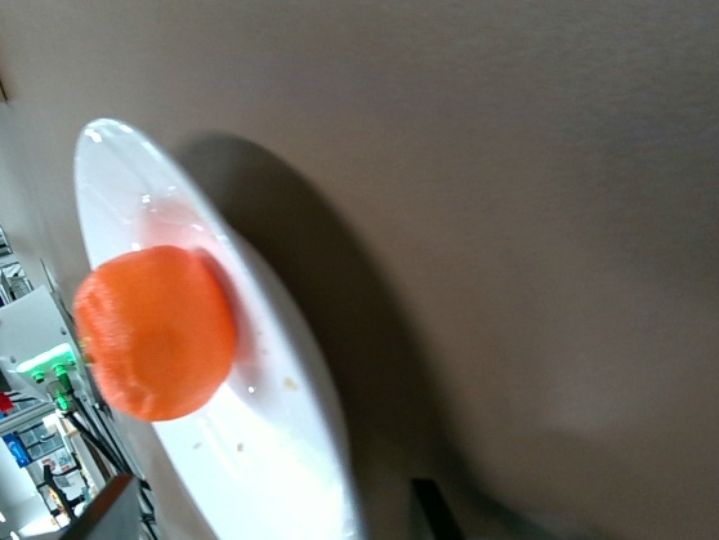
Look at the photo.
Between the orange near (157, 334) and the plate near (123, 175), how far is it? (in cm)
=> 6.4 centimetres
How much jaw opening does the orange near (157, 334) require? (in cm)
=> It's about 6.4 centimetres across.
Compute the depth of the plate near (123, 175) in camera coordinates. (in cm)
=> Close to 19.2 centimetres.
